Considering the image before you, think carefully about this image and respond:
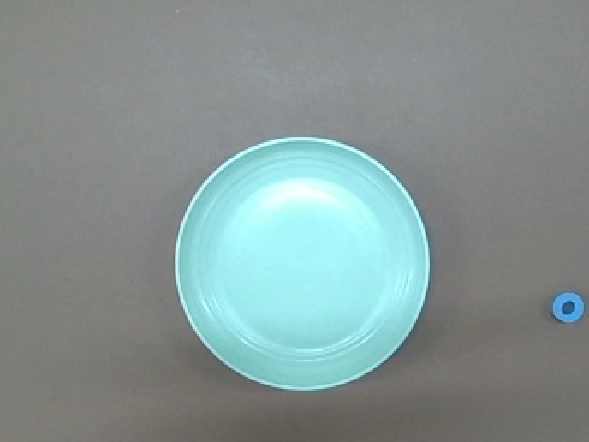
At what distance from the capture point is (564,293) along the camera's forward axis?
53.0cm

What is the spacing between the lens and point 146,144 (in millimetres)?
539

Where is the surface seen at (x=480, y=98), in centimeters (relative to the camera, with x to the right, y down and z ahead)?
(14.6, -9.5, 52.9)

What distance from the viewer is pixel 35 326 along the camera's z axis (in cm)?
54.8

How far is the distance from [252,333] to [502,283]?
206 mm

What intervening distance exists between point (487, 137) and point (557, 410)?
0.759ft

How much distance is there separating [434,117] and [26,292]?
0.361 metres

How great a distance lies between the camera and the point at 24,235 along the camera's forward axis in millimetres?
545

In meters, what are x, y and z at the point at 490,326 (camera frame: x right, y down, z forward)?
(0.160, 0.086, 0.536)

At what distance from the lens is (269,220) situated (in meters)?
0.533

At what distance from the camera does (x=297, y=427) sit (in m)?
0.544

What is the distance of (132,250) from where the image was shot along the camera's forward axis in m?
0.543

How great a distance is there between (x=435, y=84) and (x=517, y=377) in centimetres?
24.6

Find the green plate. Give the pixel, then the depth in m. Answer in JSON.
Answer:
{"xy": [302, 264], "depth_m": 0.534}

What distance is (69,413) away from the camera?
21.67 inches
